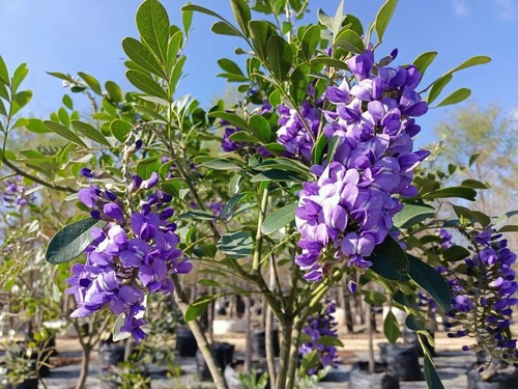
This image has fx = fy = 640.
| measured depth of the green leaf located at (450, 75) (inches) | 20.0 |
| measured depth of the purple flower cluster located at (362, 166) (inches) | 15.7 |
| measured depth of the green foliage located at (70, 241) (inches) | 16.7 |
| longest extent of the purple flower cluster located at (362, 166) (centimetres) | 14.2 |
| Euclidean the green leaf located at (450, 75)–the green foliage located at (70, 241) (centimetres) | 31.6 |
